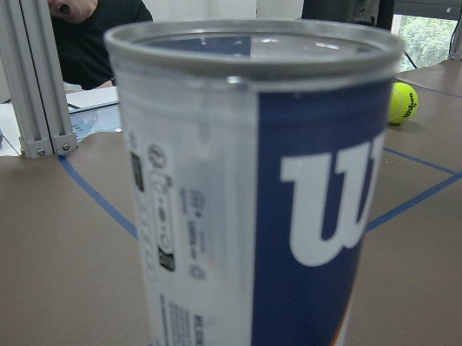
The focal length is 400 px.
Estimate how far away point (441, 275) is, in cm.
35.3
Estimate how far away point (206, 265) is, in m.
0.103
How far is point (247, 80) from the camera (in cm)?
8.1
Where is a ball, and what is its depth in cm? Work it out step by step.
Pixel: (405, 100)
Opposite edges: (401, 122), (406, 84)
Size in the image = √((406 − 401)² + (122 − 84)²) = 38 px
Actual size ≈ 6.3 cm
Distance from the camera = focal length × actual size ÷ size in the image = 400 × 6.3 ÷ 38 = 66.3 cm
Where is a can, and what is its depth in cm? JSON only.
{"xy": [254, 119], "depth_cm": 8.3}
